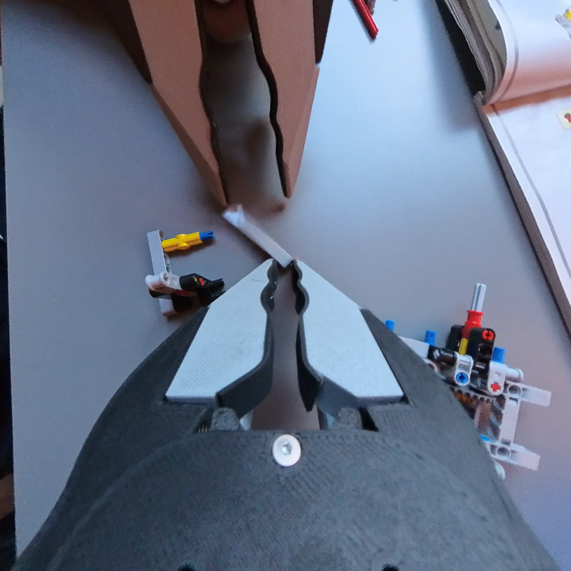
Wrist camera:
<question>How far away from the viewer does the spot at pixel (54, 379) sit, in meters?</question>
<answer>It's about 0.150 meters away.</answer>
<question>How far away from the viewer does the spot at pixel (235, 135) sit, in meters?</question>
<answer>It's about 0.167 meters away.</answer>
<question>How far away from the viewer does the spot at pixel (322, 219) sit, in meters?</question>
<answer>It's about 0.159 meters away.</answer>
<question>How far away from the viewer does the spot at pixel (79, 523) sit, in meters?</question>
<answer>It's about 0.043 meters away.</answer>
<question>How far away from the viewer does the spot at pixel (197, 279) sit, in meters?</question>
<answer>It's about 0.131 meters away.</answer>
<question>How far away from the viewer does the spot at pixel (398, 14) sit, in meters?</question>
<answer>It's about 0.176 meters away.</answer>
